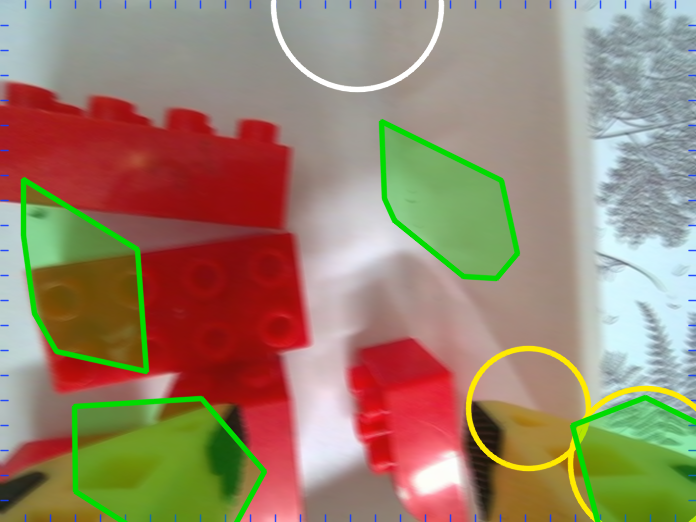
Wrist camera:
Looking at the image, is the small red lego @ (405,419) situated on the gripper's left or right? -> right
